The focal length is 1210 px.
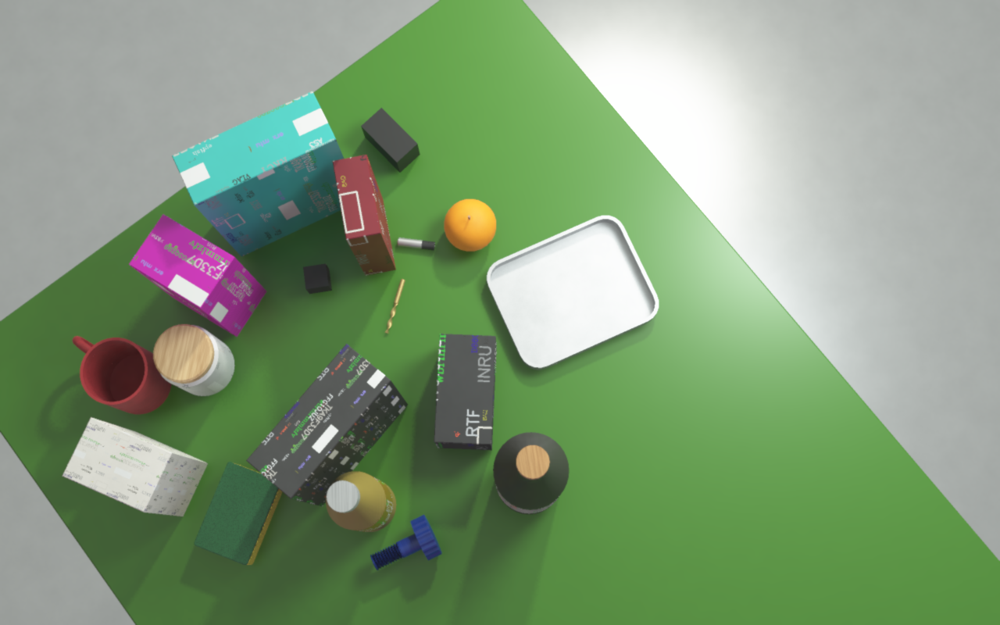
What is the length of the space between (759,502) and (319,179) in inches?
24.27

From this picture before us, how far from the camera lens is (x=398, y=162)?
1.433m

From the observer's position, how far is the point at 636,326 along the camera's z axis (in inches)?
55.72

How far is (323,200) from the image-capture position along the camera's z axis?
4.587 ft

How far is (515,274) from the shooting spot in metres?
1.438

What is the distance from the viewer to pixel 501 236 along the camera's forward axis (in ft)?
4.760

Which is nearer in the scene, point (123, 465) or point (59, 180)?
point (123, 465)

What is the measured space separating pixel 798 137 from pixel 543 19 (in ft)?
1.834

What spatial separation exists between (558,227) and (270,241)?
344 mm

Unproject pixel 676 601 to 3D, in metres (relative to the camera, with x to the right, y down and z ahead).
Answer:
(0.199, 0.326, 1.366)

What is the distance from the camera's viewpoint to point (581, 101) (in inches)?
58.37

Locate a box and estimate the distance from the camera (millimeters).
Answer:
(466, 391), 1340 millimeters

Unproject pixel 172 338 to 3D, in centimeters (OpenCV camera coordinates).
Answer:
(-35.7, 2.9, 132.4)

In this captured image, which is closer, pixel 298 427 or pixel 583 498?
pixel 298 427

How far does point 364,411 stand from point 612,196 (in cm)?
43.9

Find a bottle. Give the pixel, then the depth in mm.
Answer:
(360, 502), 1192 mm

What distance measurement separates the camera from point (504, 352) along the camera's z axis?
1.423 metres

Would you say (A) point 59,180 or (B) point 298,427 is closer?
(B) point 298,427

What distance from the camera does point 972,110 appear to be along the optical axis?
7.853 feet
